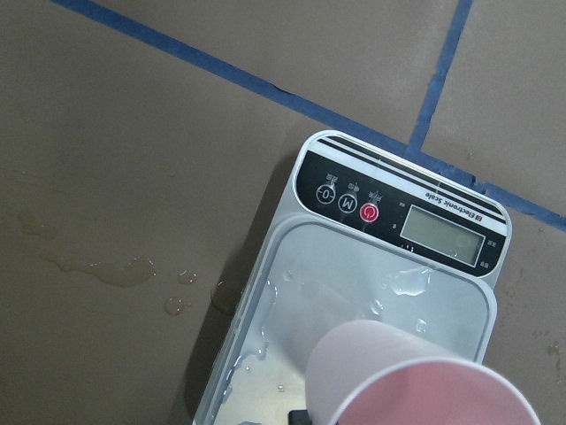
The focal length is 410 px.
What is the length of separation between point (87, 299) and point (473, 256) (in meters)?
0.237

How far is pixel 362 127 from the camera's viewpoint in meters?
0.271

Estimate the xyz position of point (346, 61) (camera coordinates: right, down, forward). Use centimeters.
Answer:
(4.1, -10.0, 26.9)

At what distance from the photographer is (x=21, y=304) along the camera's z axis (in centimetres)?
23.7

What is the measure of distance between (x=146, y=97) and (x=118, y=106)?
17 millimetres

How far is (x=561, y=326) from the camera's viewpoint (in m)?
0.292

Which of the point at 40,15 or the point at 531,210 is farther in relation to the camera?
the point at 531,210

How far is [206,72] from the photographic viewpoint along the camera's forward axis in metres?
0.255

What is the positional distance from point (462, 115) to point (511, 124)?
0.123 ft

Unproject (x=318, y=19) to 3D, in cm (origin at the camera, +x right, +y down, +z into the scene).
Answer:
(2.3, -12.7, 26.7)

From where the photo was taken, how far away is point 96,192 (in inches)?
9.61

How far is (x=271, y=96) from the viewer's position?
26.1 centimetres

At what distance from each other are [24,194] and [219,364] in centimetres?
14.9

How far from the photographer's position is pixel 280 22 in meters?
0.263

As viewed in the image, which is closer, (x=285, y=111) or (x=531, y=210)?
(x=285, y=111)

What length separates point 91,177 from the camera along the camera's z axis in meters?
0.244

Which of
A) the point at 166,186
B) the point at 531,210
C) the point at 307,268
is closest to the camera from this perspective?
the point at 307,268

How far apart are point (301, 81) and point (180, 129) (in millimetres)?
82

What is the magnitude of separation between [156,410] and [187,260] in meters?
0.092

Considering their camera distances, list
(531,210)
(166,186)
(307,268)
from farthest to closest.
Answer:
1. (531,210)
2. (166,186)
3. (307,268)

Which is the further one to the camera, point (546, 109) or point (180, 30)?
point (546, 109)

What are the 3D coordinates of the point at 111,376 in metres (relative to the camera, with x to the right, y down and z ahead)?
(-0.102, 0.096, 0.244)

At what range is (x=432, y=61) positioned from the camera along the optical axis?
0.279 meters
